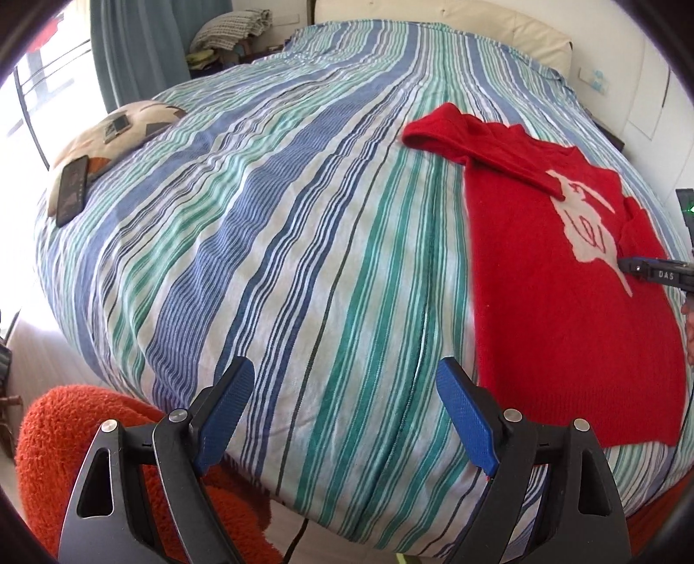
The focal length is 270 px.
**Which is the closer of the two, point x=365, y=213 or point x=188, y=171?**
Point x=365, y=213

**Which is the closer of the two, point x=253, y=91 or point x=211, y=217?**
Point x=211, y=217

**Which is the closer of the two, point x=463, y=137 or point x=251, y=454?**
Point x=251, y=454

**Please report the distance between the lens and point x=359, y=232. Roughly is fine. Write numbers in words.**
Twenty centimetres

